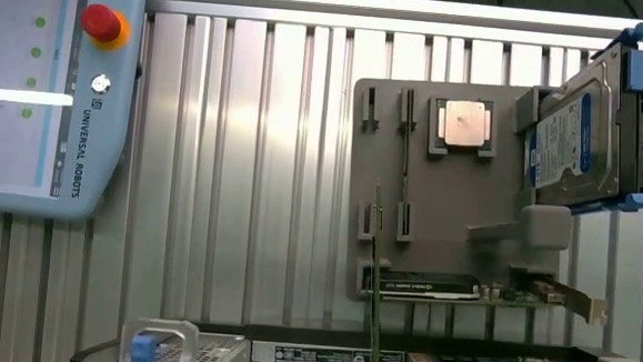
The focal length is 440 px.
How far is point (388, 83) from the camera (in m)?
0.429
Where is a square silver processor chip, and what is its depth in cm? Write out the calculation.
Location: (464, 119)
Endpoints: (439, 124), (490, 124)
Size in pixels = 490 - 439 = 51 px
True size ~ 4.9 cm
Distance = focal length * true size / size in pixels = 440 * 4.9 / 51 = 42.3 cm
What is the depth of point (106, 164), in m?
0.386
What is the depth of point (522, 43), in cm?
44.2
